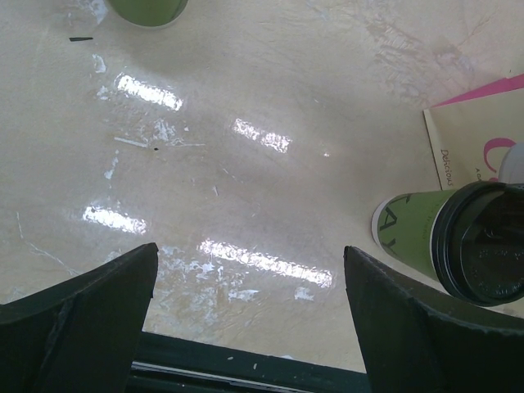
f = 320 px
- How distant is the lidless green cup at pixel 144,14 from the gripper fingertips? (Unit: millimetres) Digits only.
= 190
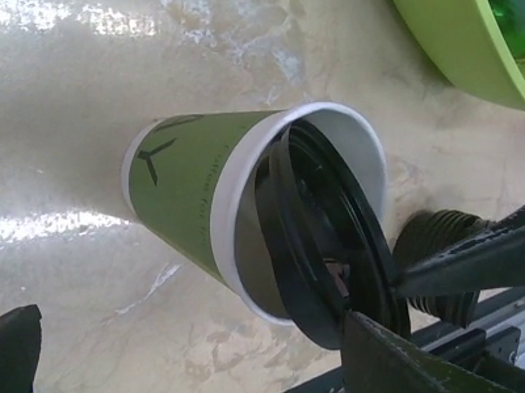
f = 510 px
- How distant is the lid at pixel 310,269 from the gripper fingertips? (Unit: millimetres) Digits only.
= 42
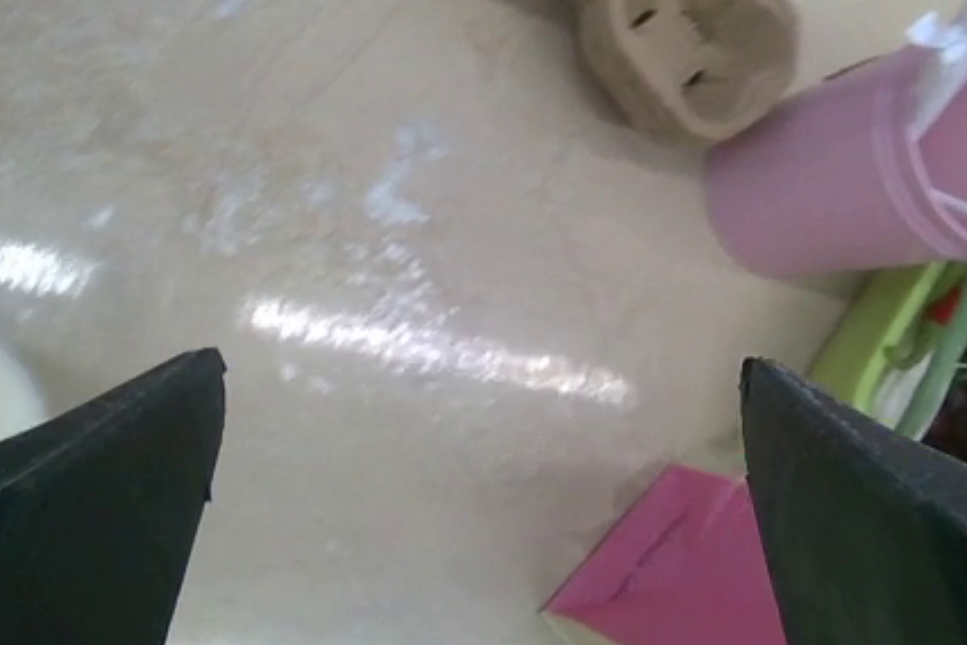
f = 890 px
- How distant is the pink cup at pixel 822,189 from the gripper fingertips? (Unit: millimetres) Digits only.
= 330
